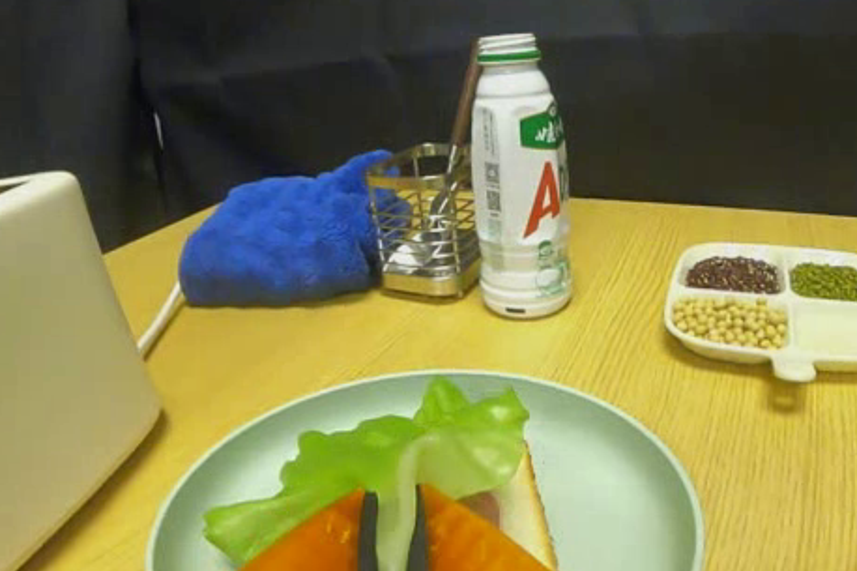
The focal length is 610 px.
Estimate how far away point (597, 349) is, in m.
0.348
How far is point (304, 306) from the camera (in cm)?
44.3
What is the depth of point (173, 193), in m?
1.026
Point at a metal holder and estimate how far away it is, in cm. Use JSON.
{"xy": [423, 221], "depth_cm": 43.6}
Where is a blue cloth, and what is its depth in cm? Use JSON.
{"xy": [283, 240], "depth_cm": 44.5}
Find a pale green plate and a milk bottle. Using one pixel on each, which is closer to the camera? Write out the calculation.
Pale green plate: at (633, 493), depth ≈ 20.8 cm
Milk bottle: at (522, 184), depth ≈ 36.9 cm
Compare the depths: 20.8 < 36.9
Closer to the camera: pale green plate
